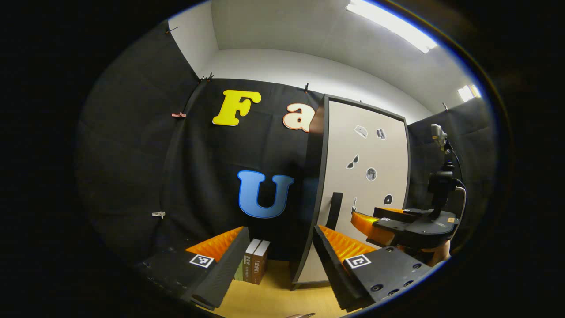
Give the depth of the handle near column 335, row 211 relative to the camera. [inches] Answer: 15 in
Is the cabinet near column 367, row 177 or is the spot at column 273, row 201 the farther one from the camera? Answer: the spot at column 273, row 201
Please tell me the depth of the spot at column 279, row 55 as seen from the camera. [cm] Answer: 110 cm
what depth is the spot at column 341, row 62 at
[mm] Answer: 1253 mm
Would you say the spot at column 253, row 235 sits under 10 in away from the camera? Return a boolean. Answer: false
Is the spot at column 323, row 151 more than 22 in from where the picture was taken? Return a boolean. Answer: false
